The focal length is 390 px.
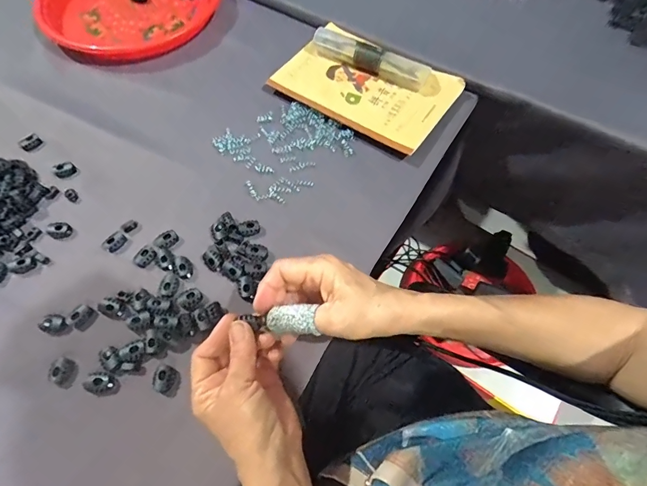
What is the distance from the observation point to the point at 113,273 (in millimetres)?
378

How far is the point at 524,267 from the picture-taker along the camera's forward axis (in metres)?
0.800

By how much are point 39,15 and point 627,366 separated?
0.776 m

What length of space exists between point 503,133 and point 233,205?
0.383 m

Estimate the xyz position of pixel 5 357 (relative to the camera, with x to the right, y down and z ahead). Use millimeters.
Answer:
(-284, 102, 345)

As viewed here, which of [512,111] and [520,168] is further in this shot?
[520,168]

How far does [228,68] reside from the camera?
1.746ft

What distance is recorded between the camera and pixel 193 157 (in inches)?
17.49

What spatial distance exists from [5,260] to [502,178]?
2.136ft

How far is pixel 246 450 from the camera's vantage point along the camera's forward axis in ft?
0.855

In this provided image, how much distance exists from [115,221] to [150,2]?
380mm

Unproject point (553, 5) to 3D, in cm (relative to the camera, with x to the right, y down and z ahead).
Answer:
(36.8, -37.9, 61.6)

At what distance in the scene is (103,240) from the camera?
15.71 inches

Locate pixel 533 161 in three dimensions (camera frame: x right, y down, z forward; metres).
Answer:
(0.302, -0.117, 0.556)

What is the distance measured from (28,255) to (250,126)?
27.1cm

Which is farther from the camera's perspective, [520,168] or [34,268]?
[520,168]

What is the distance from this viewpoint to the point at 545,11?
63.9 cm

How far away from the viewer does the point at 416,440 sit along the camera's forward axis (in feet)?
1.063

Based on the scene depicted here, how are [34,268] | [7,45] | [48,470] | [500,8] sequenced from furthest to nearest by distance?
[500,8] → [7,45] → [34,268] → [48,470]

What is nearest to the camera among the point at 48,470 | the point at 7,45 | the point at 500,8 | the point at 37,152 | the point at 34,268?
the point at 48,470

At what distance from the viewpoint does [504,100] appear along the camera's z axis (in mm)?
487

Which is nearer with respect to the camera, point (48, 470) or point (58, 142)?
point (48, 470)

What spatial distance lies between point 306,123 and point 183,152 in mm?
148
